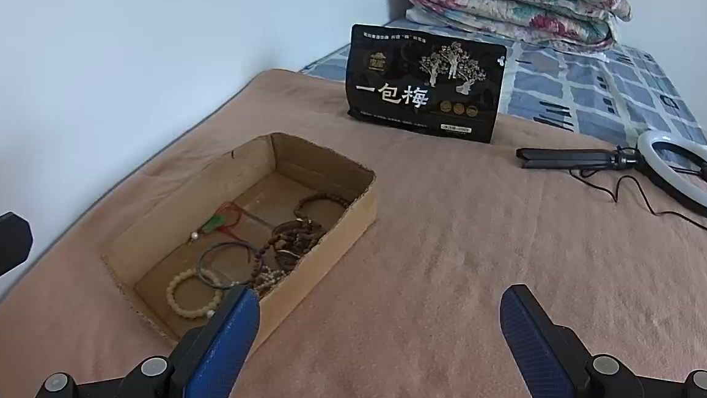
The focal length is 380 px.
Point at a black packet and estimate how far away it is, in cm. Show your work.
Location: (419, 81)
Endpoints: (347, 68), (499, 95)
Size in pixels = sqrt((499 - 347)^2 + (95 - 68)^2) = 154 px
Actual size: about 22.9 cm
Depth = focal length * actual size / size in pixels = 380 * 22.9 / 154 = 56.5 cm
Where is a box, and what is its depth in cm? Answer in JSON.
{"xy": [256, 183], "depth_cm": 45.2}
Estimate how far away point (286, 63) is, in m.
0.780
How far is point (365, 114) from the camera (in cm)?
57.8
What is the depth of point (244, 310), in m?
0.101
